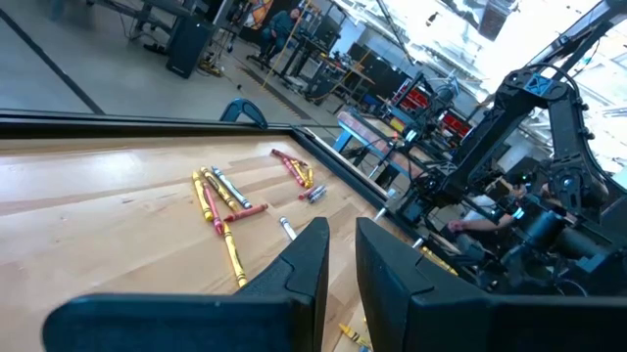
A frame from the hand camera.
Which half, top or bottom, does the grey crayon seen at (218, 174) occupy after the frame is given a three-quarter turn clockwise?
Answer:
bottom
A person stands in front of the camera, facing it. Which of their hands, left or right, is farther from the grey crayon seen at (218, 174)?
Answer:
left
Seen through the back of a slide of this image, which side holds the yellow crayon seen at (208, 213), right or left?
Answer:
right
